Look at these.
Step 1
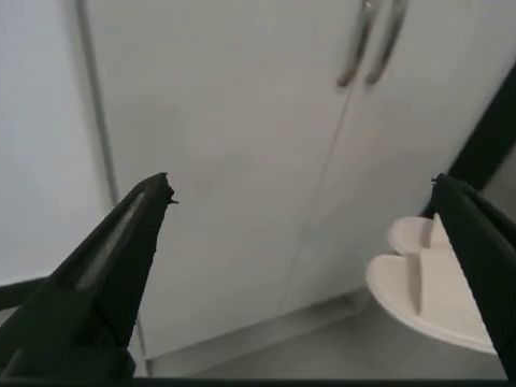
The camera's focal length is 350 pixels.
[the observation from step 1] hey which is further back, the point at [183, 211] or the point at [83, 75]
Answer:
the point at [183, 211]
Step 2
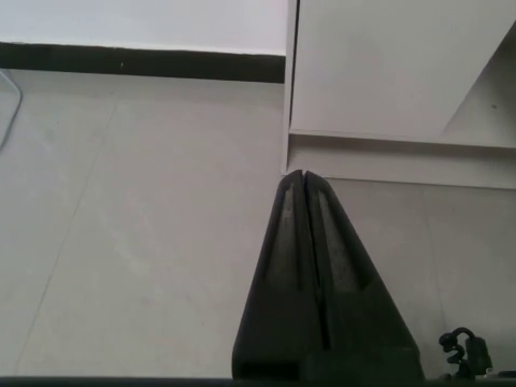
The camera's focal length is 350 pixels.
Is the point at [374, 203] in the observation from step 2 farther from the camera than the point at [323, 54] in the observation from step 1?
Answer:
yes
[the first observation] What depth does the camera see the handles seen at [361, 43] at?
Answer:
approximately 361 mm
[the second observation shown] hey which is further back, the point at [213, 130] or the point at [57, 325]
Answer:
the point at [213, 130]
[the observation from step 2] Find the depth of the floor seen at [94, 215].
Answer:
approximately 700 mm
